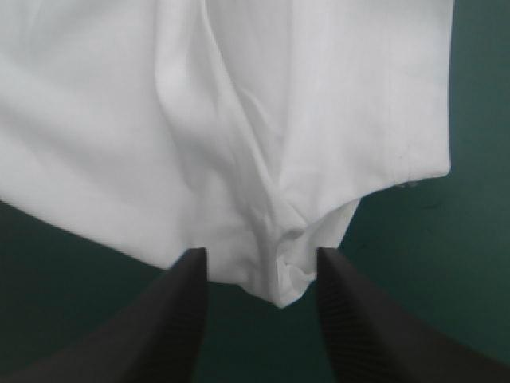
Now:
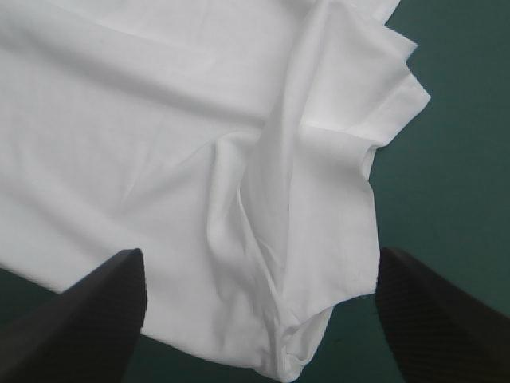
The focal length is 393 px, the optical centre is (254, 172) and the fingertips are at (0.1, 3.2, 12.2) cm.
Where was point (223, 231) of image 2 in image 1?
[182, 78]
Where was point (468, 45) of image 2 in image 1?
out of view
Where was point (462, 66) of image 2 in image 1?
out of view
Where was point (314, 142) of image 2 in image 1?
out of view
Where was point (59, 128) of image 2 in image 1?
out of view
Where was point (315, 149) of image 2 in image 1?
out of view
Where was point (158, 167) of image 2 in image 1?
out of view
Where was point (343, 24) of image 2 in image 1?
out of view
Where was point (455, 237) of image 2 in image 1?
out of view
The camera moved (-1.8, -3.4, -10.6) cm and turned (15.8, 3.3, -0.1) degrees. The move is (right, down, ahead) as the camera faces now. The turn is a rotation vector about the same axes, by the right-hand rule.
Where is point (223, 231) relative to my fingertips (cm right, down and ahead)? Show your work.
In image 1: (182, 78)
Lens distortion: small
With the camera's turn undone = (182, 78) rotated by (-15.8, -3.3, 0.1) degrees = (161, 188)
Parallax in x = 161 - 223 = -62 px
Pixels from centre = 161 - 254 = -93 px
Depth = (focal length * move right - pixels from centre * move ahead) / parallax = (393 * (-1.8) - (-93) * (-10.6)) / (-62) = (-707.4 - 985.8) / (-62) = -1693.2 / (-62) = 27.3 cm
Right of the camera = (x - centre x) * depth / focal length = (223 - 254) * 27.3 / 393 = -2.2 cm
Down from the camera = (y - centre y) * depth / focal length = (231 - 172) * 27.3 / 393 = 4.1 cm
Offset = (right, down, depth) - fingertips = (-2.2, 4.1, 27.3) - (0.1, 3.2, 12.2) = (-2.3, 0.9, 15.1) cm
If I closed now, would that point be between the fingertips? no
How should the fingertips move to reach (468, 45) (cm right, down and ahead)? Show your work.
In image 1: out of view, so can't triangulate
Depth by eye ≈ 25.7 cm
Right of the camera ≈ 13.8 cm
Down from the camera ≈ -8.2 cm
Offset = (right, down, depth) - fingertips = (13.8, -8.2, 25.7) - (0.1, 3.2, 12.2) = (13.7, -11.4, 13.5) cm
If I closed now, would that point be between the fingertips? no
